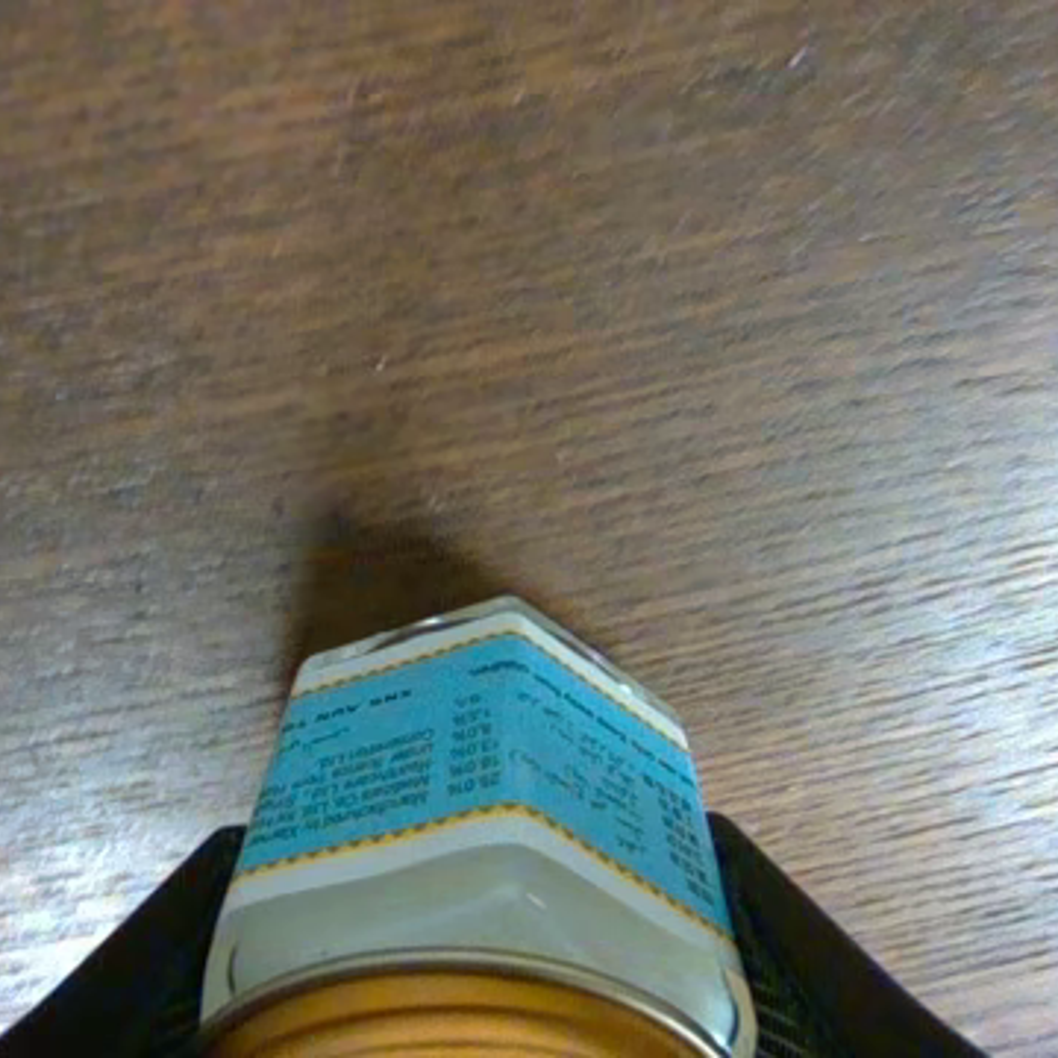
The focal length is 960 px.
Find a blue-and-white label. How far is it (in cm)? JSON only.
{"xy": [462, 736], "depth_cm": 7.9}
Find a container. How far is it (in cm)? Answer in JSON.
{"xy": [474, 906], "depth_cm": 6.5}
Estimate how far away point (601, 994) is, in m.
0.064
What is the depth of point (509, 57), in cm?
8.5
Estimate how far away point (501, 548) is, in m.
0.102
